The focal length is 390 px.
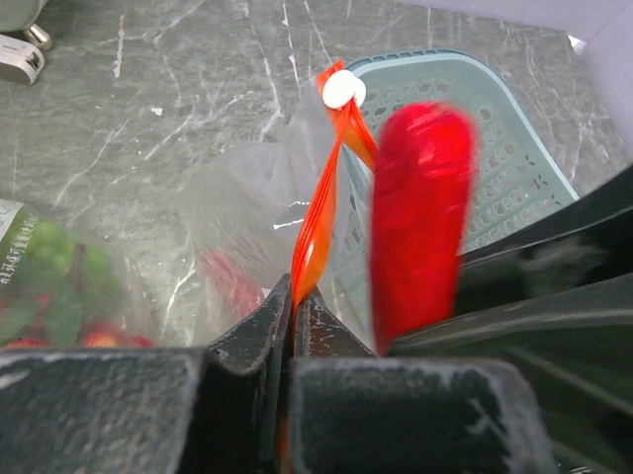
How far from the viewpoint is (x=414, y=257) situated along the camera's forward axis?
0.101 m

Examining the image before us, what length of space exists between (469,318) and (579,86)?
82.3 cm

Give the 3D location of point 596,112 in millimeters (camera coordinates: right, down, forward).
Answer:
(517, -235, 703)

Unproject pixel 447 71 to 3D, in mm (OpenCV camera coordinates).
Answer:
(126, -160, 366)

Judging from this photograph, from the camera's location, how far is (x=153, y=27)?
0.499 meters

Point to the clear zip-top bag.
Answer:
(242, 207)

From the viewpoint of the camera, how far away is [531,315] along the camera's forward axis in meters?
0.099

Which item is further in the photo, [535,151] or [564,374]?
[535,151]

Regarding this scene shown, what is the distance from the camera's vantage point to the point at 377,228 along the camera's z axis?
10.9cm

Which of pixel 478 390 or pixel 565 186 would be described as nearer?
pixel 478 390

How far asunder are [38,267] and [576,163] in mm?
733

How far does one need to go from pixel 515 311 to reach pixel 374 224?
0.145ft

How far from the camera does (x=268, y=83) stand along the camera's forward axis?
0.514m

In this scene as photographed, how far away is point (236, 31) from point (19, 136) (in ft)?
0.997

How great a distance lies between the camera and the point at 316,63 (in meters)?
0.554

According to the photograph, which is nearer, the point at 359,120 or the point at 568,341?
the point at 568,341

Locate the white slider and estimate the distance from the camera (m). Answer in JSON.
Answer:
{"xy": [343, 89], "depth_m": 0.152}

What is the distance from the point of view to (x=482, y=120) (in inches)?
15.51

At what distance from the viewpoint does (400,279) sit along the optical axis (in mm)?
106
